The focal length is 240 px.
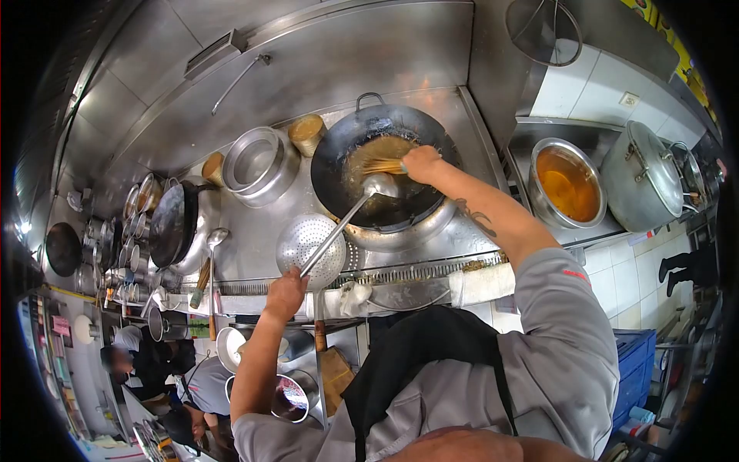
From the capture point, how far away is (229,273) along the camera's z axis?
3.084 ft

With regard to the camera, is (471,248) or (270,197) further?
(270,197)

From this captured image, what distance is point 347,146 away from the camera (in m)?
0.79

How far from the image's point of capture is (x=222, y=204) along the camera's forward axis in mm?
1041

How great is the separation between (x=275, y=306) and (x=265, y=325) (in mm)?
52

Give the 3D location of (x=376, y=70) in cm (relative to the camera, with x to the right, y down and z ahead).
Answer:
(2.0, -74.5, 88.3)

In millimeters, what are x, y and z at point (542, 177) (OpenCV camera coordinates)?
(558, -190, 608)

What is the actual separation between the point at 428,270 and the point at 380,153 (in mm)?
433

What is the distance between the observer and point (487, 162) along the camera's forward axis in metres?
0.86

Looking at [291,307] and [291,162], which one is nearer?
[291,307]

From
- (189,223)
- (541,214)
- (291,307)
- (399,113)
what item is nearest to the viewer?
(291,307)

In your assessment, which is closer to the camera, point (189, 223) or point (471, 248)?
point (471, 248)

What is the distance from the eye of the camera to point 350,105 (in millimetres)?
1009

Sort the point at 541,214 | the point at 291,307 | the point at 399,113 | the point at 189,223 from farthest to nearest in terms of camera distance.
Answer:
the point at 189,223 → the point at 399,113 → the point at 541,214 → the point at 291,307

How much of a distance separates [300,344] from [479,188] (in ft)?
2.10

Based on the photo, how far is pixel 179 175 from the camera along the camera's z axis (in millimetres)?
1164

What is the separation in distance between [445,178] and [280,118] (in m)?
0.92

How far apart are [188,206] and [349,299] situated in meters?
0.87

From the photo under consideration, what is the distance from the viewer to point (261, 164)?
0.97m

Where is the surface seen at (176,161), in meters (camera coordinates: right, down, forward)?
(-1.247, -0.468, 1.067)

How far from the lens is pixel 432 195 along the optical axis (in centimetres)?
72.7

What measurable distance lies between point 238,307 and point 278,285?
48.4 centimetres

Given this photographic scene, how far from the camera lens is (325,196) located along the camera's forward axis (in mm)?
693
